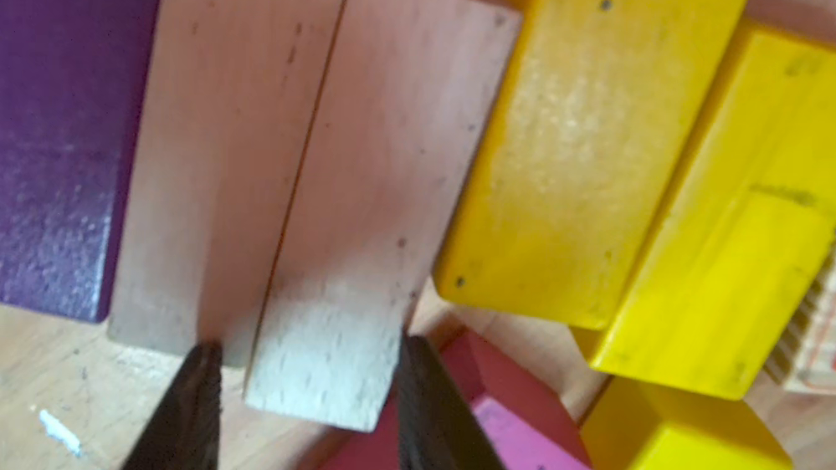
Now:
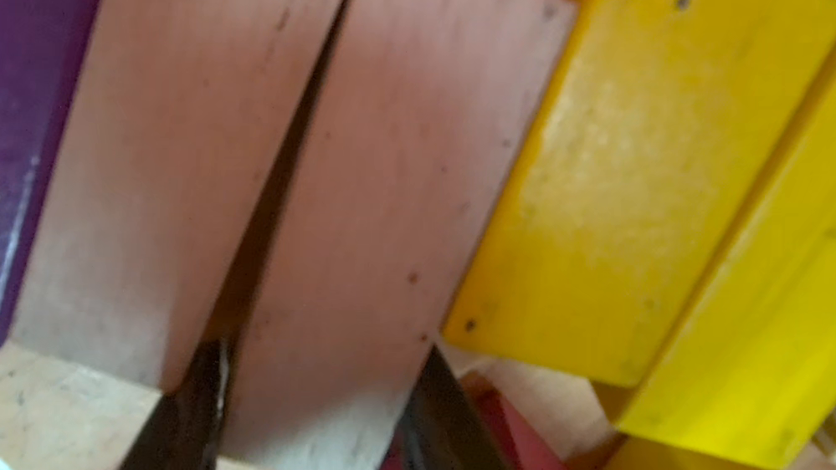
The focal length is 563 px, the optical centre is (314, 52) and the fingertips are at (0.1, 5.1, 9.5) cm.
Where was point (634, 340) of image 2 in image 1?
[599, 288]
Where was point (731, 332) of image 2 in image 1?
[680, 276]
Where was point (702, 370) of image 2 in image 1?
[660, 312]
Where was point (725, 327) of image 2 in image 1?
[674, 272]
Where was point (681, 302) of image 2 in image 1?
[635, 252]
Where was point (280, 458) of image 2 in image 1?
[296, 406]
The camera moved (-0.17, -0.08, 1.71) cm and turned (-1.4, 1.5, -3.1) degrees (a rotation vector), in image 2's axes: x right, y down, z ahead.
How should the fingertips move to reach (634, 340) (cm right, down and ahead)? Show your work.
Match in image 1: (599, 288)
Lens distortion: small
With the camera's turn undone = (599, 288) rotated by (1.4, -1.5, 3.1) degrees = (566, 283)
Parallax in x = 566 − 634 = -68 px
Pixels from centre = 566 − 314 = 252 px
Depth = (focal length × move right − pixels from centre × move ahead) / parallax = (563 × (-0.17) − 252 × 1.71) / (-68) = (-95.71 − 430.92) / (-68) = -526.63 / (-68) = 7.7 cm
Right of the camera ≈ 4.4 cm
Down from the camera ≈ 3.7 cm
From the fingertips = (right, down, depth) − fingertips = (4.4, 3.7, 7.7) − (0.1, 5.1, 9.5) = (4.3, -1.4, -1.8) cm
Between the fingers? no
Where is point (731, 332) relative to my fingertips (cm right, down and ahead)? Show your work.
Match in image 1: (680, 276)
Lens distortion: small
With the camera's turn undone = (680, 276) rotated by (1.4, -1.5, 3.1) degrees = (644, 275)
Parallax in x = 644 − 731 = -87 px
Pixels from centre = 644 − 314 = 330 px
Depth = (focal length × move right − pixels from centre × move ahead) / parallax = (563 × (-0.17) − 330 × 1.71) / (-87) = (-95.71 − 564.3) / (-87) = -660.01 / (-87) = 7.6 cm
Right of the camera ≈ 5.6 cm
Down from the camera ≈ 3.5 cm
From the fingertips = (right, down, depth) − fingertips = (5.6, 3.5, 7.6) − (0.1, 5.1, 9.5) = (5.5, -1.6, -1.9) cm
Between the fingers? no
